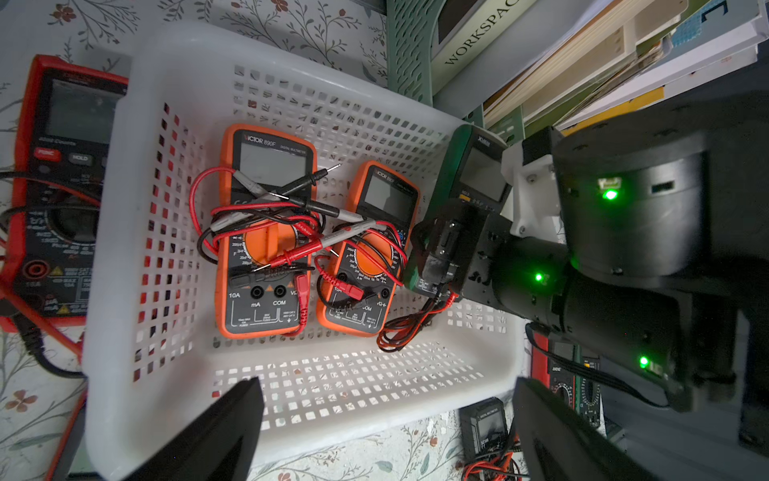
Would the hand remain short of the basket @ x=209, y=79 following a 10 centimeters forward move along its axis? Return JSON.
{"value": true}
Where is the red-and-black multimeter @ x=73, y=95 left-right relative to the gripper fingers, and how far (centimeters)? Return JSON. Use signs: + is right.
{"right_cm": -21.4}
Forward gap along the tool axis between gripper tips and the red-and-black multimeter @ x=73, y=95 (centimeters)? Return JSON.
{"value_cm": 14.5}
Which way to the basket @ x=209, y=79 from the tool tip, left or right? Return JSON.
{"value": "left"}
